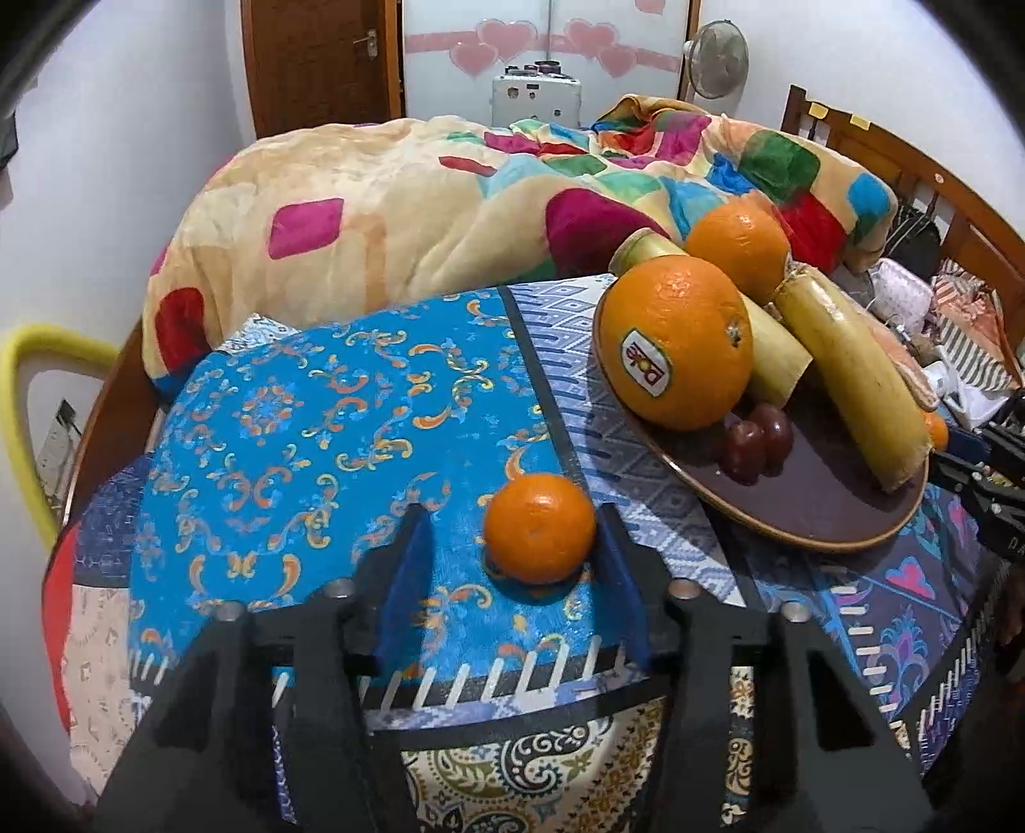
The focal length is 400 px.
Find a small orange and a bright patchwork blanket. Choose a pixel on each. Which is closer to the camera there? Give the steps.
Small orange: pixel (540, 528), depth ≈ 10.4 cm
Bright patchwork blanket: pixel (398, 212), depth ≈ 36.8 cm
Comparison: 10.4 < 36.8
Closer to the camera: small orange
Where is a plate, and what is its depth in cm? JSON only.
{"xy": [800, 538], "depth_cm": 9.7}
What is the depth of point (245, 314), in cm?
36.5
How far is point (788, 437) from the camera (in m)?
0.13
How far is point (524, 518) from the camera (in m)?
0.10
